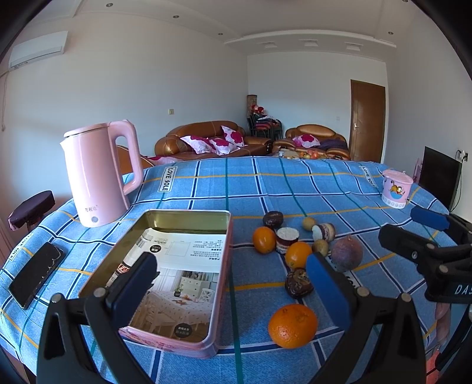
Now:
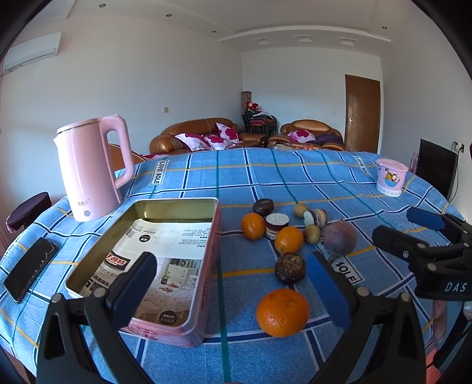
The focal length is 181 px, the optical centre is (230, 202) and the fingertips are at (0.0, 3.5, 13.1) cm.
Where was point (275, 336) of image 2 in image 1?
[285, 347]
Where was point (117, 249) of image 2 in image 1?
[128, 259]
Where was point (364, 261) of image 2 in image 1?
[368, 275]
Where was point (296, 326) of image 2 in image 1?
[306, 339]
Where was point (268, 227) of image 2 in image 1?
[278, 241]
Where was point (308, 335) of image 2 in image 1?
[314, 346]
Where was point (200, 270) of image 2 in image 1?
[216, 286]
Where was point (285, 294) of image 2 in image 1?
[297, 309]
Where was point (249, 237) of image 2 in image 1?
[259, 250]
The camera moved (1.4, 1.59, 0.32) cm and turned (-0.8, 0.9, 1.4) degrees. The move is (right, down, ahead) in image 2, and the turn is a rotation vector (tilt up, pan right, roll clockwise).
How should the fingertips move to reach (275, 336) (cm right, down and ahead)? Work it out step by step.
In image 1: (285, 347)
Lens distortion: too large to triangulate
Estimated depth ~ 11.6 cm
Right of the camera ~ 3.7 cm
Down from the camera ~ 11.1 cm
Offset = (right, down, depth) - fingertips = (3.7, 11.1, 11.6) - (0.0, 3.5, 13.1) = (3.7, 7.6, -1.5) cm
Between the fingers? no
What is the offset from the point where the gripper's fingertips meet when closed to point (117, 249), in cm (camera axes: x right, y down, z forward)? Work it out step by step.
In image 1: (128, 259)
Lens distortion: too large to triangulate
Estimated depth ~ 22.1 cm
Right of the camera ~ -16.6 cm
Down from the camera ~ 7.0 cm
Offset = (right, down, depth) - fingertips = (-16.6, 7.0, 22.1) - (0.0, 3.5, 13.1) = (-16.6, 3.5, 9.0) cm
Between the fingers? no
